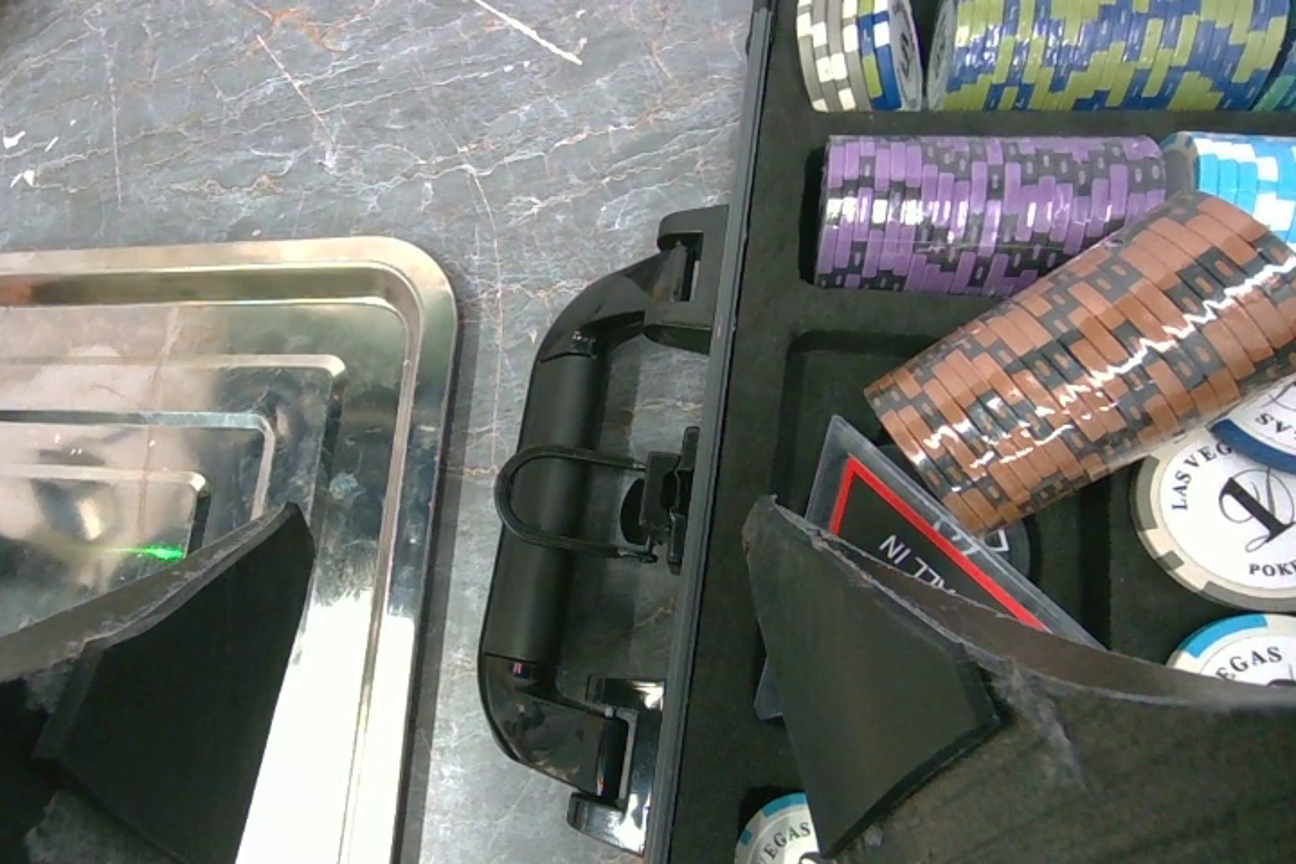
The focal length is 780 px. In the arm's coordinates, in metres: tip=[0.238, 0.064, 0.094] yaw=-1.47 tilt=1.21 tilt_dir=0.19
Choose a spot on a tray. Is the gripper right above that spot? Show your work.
Tray: at (69, 405)
Spot straight below the gripper: (592, 579)
Error right in the image ≈ -0.198 m
Error up in the image ≈ 0.069 m
Image right, in the arm's axes = (cos(yaw), sin(yaw)) = (cos(-1.47), sin(-1.47)) = (0.101, -0.995)
Image up, in the arm's axes = (-sin(yaw), cos(yaw)) = (0.995, 0.101)
Move = error right × image right + error up × image up = -0.198 × (0.101, -0.995) + 0.069 × (0.995, 0.101) = (0.049, 0.204) m
Goal = tip + move = (0.238, 0.064) + (0.049, 0.204) = (0.287, 0.268) m
Length of the move = √(0.049² + 0.204²) = 0.210 m
Lined up (within 0.02 m)? 0.210 ≥ 0.02, so no
